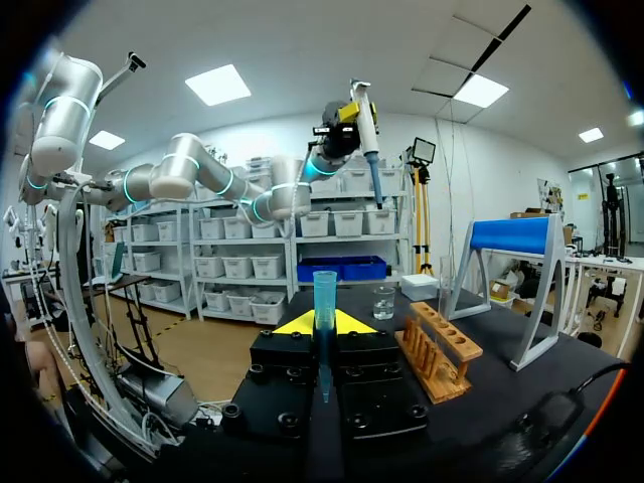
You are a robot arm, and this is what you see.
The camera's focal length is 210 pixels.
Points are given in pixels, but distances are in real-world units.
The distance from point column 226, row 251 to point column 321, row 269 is 53.8 inches.
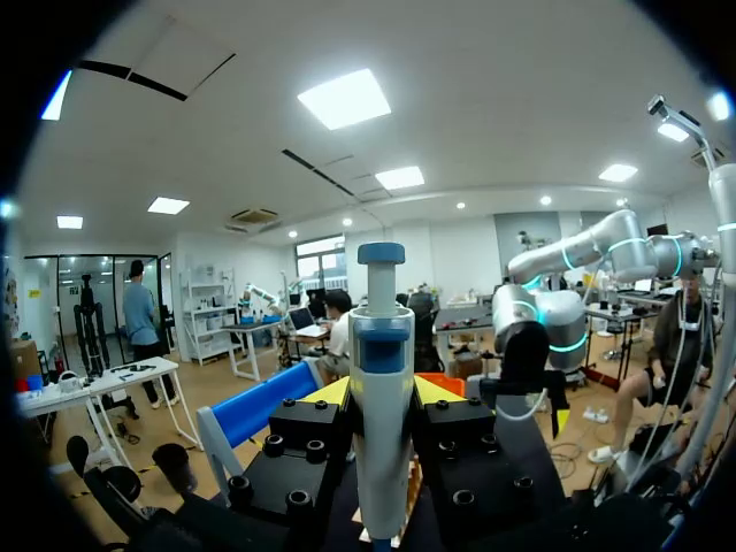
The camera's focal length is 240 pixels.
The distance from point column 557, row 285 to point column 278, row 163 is 130.5 inches.
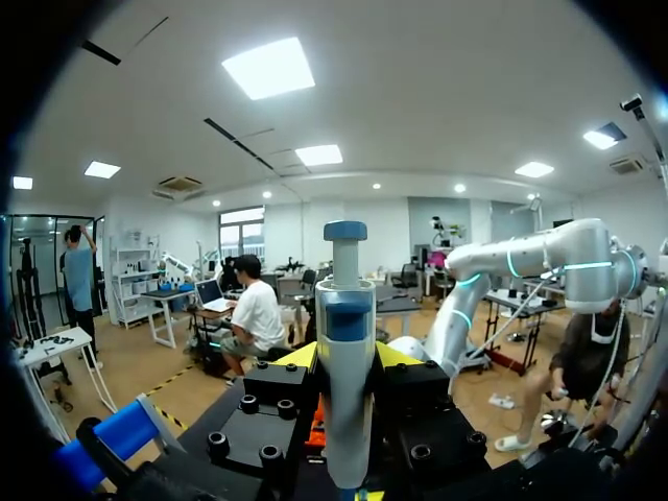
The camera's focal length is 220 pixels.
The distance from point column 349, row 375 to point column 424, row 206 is 221.3 inches.
